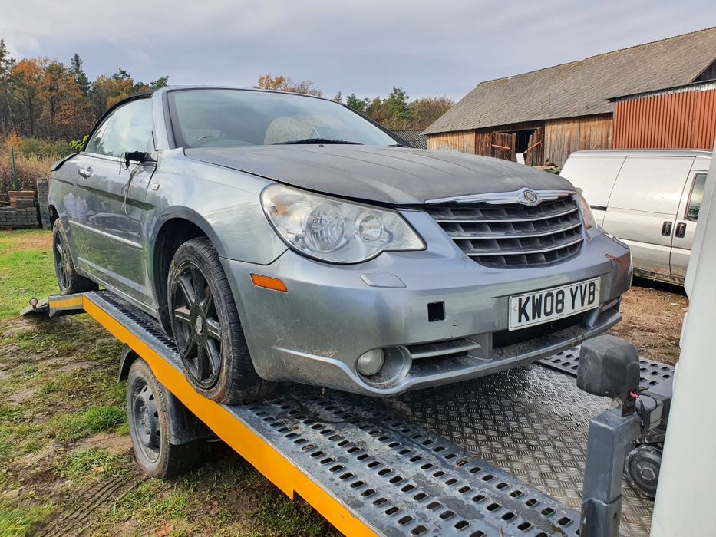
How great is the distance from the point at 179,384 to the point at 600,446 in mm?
1802

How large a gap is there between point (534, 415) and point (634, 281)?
5.93 meters

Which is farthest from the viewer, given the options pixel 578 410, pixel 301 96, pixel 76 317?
pixel 76 317

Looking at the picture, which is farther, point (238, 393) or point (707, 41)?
point (707, 41)

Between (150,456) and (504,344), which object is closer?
(504,344)

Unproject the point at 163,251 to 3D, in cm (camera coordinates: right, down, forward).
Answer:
(-92, -8, 253)

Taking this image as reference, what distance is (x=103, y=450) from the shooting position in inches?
118

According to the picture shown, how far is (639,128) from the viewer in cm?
1570

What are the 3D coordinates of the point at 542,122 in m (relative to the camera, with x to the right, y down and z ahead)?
(8.78, -6.94, 25.19)

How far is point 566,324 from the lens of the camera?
2.13m

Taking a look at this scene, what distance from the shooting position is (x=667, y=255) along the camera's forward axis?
6242 millimetres

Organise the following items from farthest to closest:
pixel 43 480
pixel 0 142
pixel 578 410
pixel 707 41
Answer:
pixel 0 142 > pixel 707 41 > pixel 43 480 > pixel 578 410

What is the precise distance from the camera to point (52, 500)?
2543mm

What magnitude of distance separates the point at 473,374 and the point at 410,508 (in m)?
0.50

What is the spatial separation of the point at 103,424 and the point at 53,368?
4.32 ft

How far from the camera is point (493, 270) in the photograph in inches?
71.0

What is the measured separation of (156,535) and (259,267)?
4.43 feet

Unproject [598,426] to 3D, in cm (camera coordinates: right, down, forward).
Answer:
(52, 34, 115)

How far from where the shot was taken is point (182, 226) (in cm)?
242

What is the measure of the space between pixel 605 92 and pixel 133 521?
26057mm

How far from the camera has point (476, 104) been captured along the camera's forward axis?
32281 millimetres

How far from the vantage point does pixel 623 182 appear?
6.72m

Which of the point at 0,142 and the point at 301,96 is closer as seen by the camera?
the point at 301,96
